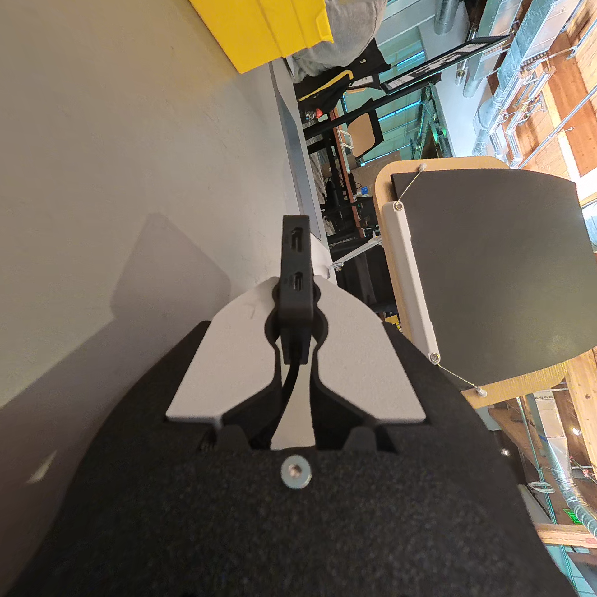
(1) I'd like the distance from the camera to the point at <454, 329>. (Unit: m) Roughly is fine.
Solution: 0.31 meters
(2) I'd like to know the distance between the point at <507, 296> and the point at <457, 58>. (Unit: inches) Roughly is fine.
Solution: 30 inches
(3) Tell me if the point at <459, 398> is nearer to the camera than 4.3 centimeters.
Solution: No
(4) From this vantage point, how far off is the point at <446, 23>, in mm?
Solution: 4422 millimeters
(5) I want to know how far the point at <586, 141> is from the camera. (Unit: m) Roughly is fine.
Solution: 2.99 meters
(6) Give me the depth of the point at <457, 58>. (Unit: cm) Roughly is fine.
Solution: 70 centimeters
